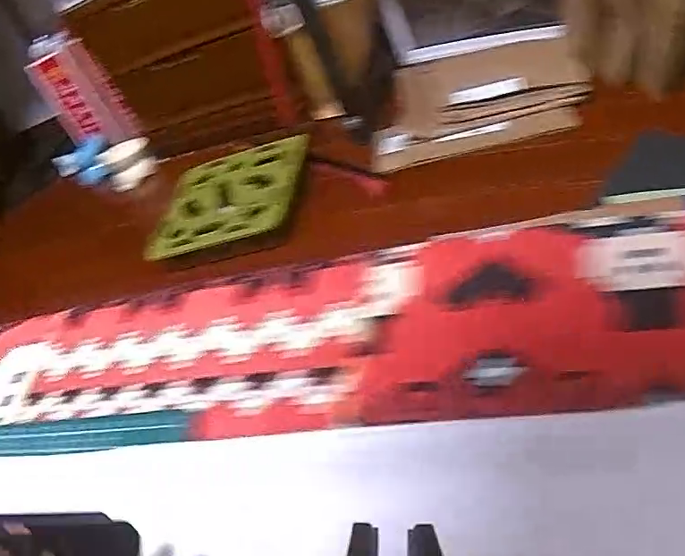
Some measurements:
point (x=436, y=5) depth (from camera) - 1458 millimetres.
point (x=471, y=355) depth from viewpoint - 256 millimetres.
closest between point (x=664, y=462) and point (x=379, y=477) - Point (x=664, y=462).
